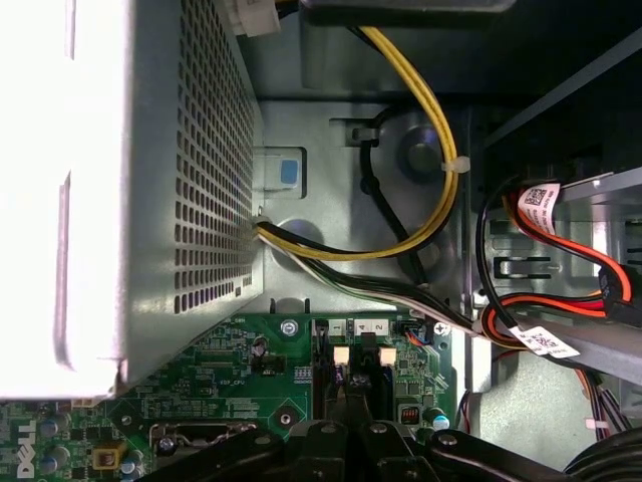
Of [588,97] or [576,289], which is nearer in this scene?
[588,97]

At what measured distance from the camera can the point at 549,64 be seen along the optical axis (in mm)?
155

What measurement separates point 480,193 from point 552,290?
0.061 metres

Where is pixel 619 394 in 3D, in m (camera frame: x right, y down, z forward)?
(0.116, 0.057, 0.152)

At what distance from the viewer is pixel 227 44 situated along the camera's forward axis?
0.112 metres

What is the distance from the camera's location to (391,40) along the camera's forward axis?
14.5 centimetres

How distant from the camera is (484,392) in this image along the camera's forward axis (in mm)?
197

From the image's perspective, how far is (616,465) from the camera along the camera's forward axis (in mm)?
139

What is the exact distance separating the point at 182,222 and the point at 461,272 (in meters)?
0.164

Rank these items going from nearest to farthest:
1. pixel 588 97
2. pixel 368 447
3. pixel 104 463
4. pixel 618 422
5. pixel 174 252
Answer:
pixel 174 252, pixel 368 447, pixel 588 97, pixel 618 422, pixel 104 463

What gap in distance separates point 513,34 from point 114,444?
0.236 m

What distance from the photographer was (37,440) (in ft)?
0.605

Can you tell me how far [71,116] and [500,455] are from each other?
0.114m

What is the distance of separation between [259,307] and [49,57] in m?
0.158

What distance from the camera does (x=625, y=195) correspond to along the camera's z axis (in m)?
0.122

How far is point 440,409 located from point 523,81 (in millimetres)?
154

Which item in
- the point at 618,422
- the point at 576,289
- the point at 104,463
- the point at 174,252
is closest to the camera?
the point at 174,252

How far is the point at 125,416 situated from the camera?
7.29 inches

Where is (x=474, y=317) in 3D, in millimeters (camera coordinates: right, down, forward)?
(77, 35, 197)

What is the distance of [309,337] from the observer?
19.1 cm

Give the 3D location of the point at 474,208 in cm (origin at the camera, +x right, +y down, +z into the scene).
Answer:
(7.8, -1.9, 20.0)

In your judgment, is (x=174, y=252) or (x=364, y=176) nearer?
(x=174, y=252)

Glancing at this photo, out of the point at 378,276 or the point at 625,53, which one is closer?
the point at 625,53
